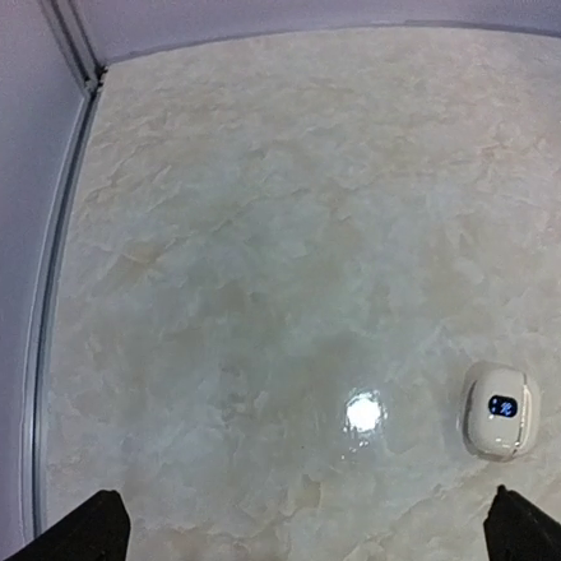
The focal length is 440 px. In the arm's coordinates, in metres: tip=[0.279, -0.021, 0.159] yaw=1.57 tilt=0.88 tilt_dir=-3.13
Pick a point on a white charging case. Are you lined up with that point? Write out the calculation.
White charging case: at (502, 398)
Going straight down, the gripper lands at: (310, 507)
Gap right in the picture ≈ 0.114 m
Gap up in the picture ≈ 0.058 m
Picture right, in the arm's axes = (cos(yaw), sin(yaw)) = (cos(1.57), sin(1.57)) = (0.001, 1.000)
Picture up, in the arm's axes = (-sin(yaw), cos(yaw)) = (-1.000, 0.001)
Move = gap right × picture right + gap up × picture up = 0.114 × (0.001, 1.000) + 0.058 × (-1.000, 0.001) = (-0.058, 0.114) m
Target = tip + move = (0.279, -0.021) + (-0.058, 0.114) = (0.221, 0.093) m
Length of the move = √((-0.058)² + 0.114²) = 0.128 m
Lined up (within 0.02 m)? 0.128 ≥ 0.02, so no
